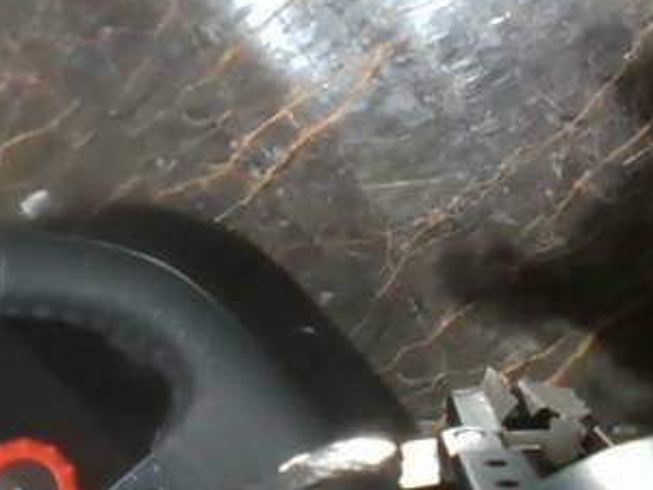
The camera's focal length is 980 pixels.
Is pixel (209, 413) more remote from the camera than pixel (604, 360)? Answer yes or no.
No.
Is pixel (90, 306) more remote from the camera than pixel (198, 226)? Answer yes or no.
No.
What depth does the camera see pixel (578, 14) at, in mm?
383 millimetres.
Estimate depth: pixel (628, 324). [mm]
413 millimetres.
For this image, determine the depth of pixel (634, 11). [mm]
380 millimetres.
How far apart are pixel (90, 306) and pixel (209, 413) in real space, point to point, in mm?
55 millimetres.
